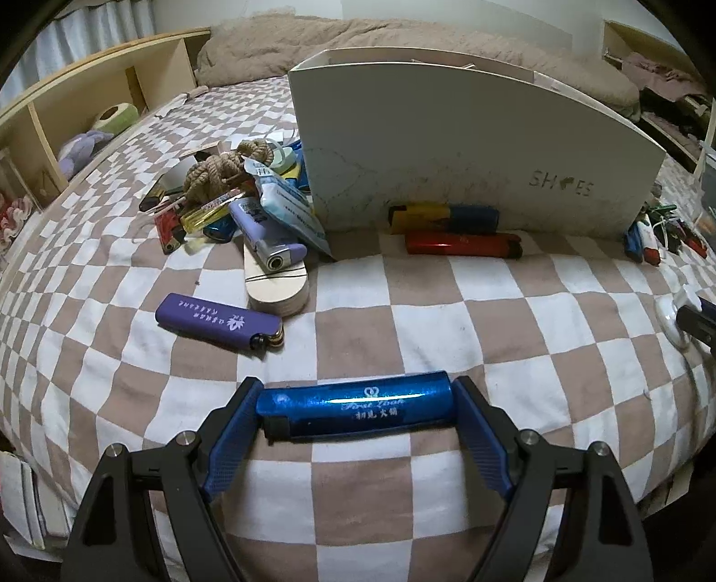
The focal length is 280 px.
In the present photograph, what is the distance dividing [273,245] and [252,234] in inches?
0.78

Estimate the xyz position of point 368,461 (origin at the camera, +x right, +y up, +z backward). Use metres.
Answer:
(0.004, -0.065, -0.092)

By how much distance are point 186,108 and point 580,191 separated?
895 mm

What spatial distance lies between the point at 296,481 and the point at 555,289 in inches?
6.86

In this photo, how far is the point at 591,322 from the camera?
123 millimetres

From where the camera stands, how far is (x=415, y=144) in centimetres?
14.2

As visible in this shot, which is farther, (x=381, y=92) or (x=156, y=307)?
(x=156, y=307)

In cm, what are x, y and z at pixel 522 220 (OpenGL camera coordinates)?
(12.6, 5.6, -18.2)

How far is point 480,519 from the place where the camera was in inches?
2.90

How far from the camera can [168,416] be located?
98 millimetres

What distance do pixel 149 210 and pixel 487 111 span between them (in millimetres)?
304

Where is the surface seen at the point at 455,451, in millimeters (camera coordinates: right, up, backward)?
(39, -63, -92)

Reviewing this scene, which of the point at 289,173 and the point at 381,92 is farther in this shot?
the point at 289,173

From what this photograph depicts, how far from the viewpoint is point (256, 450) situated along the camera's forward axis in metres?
0.09

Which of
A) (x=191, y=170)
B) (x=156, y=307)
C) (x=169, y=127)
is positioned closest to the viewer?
(x=156, y=307)

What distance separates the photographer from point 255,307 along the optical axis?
0.14 meters

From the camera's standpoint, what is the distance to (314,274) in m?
0.16

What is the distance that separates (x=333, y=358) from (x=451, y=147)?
0.13 m

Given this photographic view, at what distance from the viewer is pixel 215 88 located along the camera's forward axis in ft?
2.26

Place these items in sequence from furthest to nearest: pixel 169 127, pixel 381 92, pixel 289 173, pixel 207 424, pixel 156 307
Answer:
pixel 169 127 → pixel 289 173 → pixel 156 307 → pixel 381 92 → pixel 207 424

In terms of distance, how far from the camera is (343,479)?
0.09 m

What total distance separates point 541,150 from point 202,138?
18.58 inches
